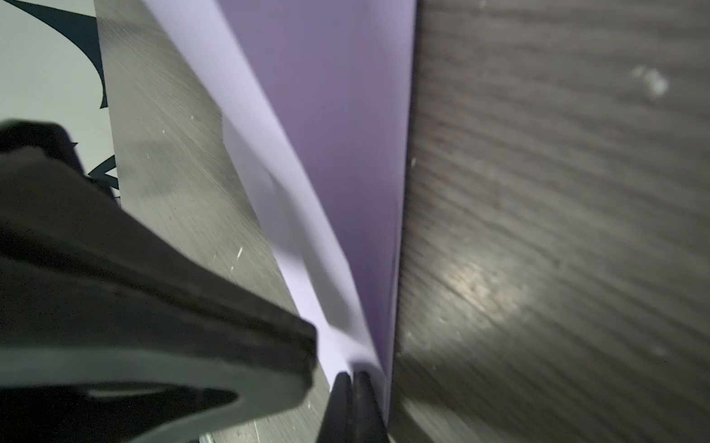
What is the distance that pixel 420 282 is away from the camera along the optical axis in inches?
2.92

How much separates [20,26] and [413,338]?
58.4 cm

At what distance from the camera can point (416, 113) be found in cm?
6.6

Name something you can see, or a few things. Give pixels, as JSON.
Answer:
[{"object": "half-folded lilac paper", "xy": [309, 80]}]

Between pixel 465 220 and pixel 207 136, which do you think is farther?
pixel 207 136

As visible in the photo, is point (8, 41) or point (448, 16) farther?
point (8, 41)

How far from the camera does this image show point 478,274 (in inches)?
2.48

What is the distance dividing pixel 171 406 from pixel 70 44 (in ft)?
1.789

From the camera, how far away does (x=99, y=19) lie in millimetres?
350

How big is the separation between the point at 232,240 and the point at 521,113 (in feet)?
0.471

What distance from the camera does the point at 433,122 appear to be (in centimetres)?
6.3

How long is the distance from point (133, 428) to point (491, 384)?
3.17 inches

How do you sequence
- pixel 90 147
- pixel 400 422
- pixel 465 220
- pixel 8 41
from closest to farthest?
pixel 465 220 → pixel 400 422 → pixel 8 41 → pixel 90 147

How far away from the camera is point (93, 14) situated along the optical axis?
40.3 centimetres

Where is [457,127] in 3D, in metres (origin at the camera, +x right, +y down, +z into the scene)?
(0.020, -0.018, 0.060)

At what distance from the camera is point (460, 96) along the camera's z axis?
0.058 metres

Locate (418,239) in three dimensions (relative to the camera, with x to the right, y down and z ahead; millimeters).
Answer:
(15, 4, 73)

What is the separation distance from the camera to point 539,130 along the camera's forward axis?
50 millimetres
